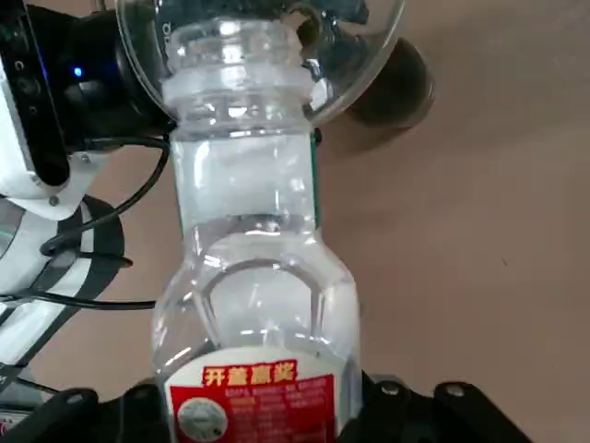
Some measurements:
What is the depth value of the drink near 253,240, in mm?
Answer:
110mm
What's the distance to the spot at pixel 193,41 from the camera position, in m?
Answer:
0.108m
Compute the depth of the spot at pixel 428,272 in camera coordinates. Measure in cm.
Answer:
49.5cm
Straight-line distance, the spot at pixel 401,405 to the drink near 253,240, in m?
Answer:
0.067m
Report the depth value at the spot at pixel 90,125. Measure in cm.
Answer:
19.4cm
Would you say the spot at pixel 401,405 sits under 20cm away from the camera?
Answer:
yep
